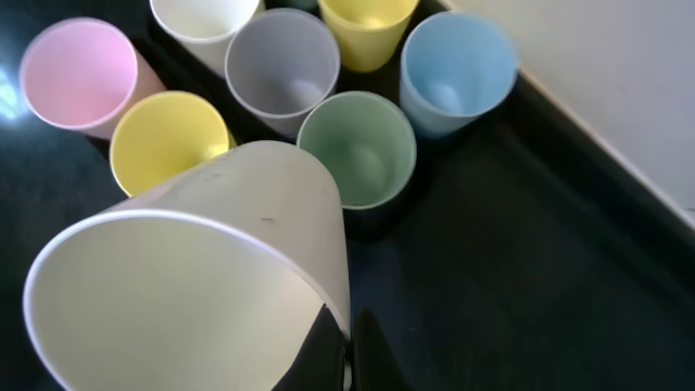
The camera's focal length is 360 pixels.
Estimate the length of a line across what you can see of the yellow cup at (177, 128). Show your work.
Real size ≈ 7.2 cm
Opposite edges: (109, 161), (216, 110)
Size in the image = √((216 - 109)² + (161 - 110)²) = 119 px
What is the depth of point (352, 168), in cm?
32.0
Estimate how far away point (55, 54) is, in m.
0.239
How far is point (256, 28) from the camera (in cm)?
27.1
